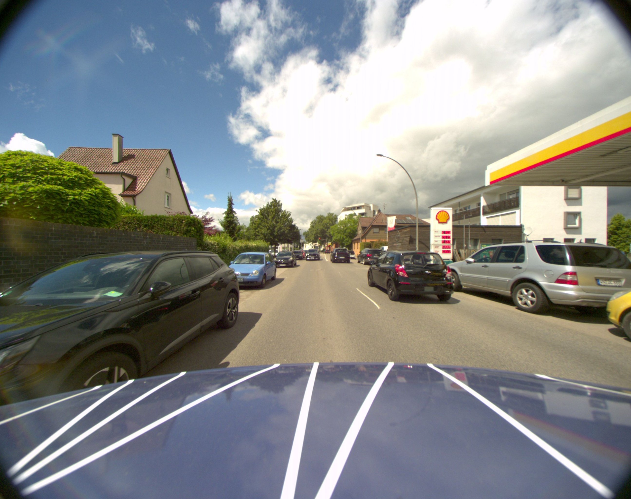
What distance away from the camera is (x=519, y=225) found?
22.3 meters

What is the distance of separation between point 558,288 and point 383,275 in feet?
12.6

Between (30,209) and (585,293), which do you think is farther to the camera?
(30,209)

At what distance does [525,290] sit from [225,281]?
7.01 m

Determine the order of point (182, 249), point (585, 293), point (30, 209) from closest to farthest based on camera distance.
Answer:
point (585, 293) → point (30, 209) → point (182, 249)

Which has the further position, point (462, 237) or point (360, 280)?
point (462, 237)

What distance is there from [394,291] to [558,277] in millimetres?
3384

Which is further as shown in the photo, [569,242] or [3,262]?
[569,242]

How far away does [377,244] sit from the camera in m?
37.0

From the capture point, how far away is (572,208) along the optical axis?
21.8 metres

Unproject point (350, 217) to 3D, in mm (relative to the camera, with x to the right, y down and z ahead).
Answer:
(8592, -8755, 56141)

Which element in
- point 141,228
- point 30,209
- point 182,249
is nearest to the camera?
point 30,209

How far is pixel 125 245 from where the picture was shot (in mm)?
6386

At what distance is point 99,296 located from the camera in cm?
326

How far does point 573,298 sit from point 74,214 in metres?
12.0

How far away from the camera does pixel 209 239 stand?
42.4 ft

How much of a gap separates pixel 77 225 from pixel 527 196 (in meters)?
31.8

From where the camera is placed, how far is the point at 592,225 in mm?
21841

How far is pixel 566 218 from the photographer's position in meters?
21.6

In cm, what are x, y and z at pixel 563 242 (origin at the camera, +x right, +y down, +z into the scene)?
(2432, -91, 2185)

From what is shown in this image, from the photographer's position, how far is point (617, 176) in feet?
34.3

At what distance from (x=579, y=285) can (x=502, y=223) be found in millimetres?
25189

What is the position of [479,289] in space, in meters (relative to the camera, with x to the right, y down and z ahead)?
(5.05, 1.15, 6.88)
